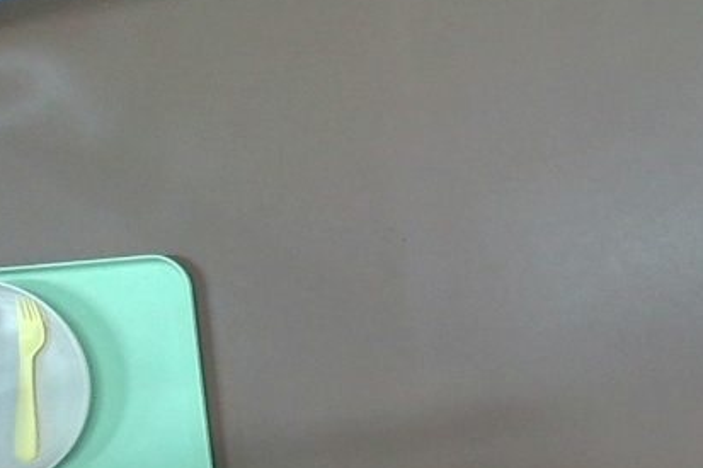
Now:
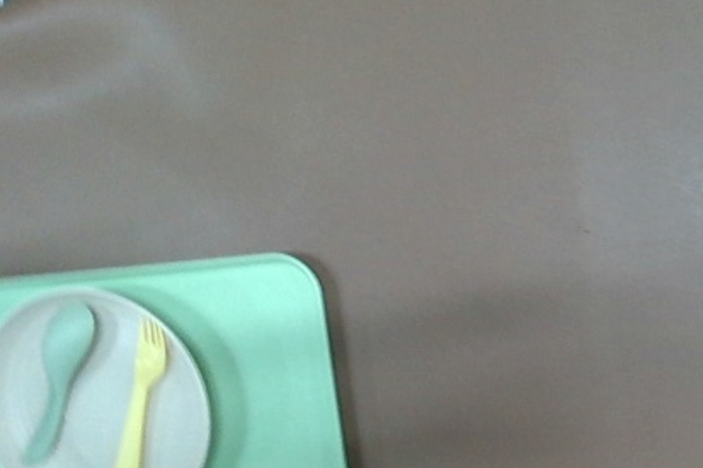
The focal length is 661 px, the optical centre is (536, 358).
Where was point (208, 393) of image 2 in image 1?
[90, 370]
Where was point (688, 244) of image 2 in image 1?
[481, 250]
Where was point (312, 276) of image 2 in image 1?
[185, 275]
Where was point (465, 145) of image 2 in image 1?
[310, 173]
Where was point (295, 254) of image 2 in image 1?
[172, 256]
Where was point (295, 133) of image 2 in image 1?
[174, 161]
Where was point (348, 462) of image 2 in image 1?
[210, 428]
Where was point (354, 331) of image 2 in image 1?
[218, 318]
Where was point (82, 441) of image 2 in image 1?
out of view
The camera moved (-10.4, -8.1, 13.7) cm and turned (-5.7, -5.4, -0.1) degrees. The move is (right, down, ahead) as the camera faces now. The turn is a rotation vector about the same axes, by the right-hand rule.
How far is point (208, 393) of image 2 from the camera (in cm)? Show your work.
Same point in image 1: (90, 370)
Lens distortion: small
Corrected for the turn = (90, 370) rotated by (5.7, 5.4, 0.1) degrees = (174, 305)
Disparity in y = 305 - 393 = -88 px
Pixels from centre = 305 - 358 = -53 px
Depth = (focal length × move down - pixels from centre × move ahead) / disparity = (661 × (-8.1) - (-53) × 13.7) / (-88) = (-5354.1 - (-726.1)) / (-88) = -4628 / (-88) = 52.6 cm
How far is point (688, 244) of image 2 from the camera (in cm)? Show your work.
Same point in image 1: (481, 250)
Lens distortion: small
Corrected for the turn = (481, 250) rotated by (5.7, 5.4, 0.1) degrees = (543, 182)
Disparity in x = 543 - 688 = -145 px
Pixels from centre = 543 - 536 = 7 px
Depth = (focal length × move right - pixels from centre × move ahead) / disparity = (661 × (-10.4) - 7 × 13.7) / (-145) = (-6874.4 - 95.9) / (-145) = -6970.3 / (-145) = 48.1 cm
